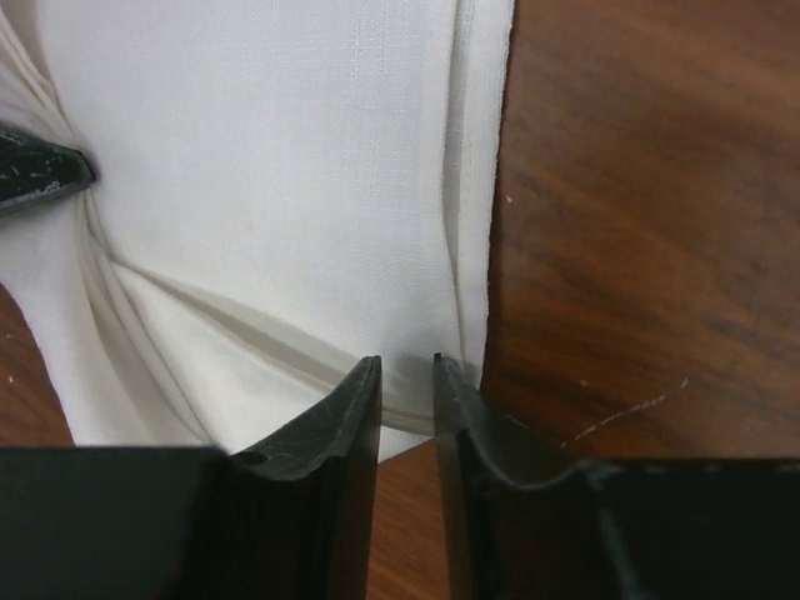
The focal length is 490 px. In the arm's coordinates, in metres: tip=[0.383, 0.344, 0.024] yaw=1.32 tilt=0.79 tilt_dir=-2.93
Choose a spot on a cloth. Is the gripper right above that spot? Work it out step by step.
Cloth: at (281, 224)
Where the gripper would land: (412, 362)
Error right in the picture ≈ -0.047 m
Error up in the picture ≈ 0.042 m
Picture right, in the arm's axes = (cos(yaw), sin(yaw)) = (cos(1.32), sin(1.32)) = (0.248, 0.969)
Picture up, in the arm's axes = (-sin(yaw), cos(yaw)) = (-0.969, 0.248)
Move = error right × picture right + error up × picture up = -0.047 × (0.248, 0.969) + 0.042 × (-0.969, 0.248) = (-0.052, -0.035) m
Goal = tip + move = (0.383, 0.344) + (-0.052, -0.035) = (0.331, 0.309) m
Length of the move = √((-0.052)² + (-0.035)²) = 0.063 m
Lined up (within 0.02 m)? 0.063 ≥ 0.02, so no
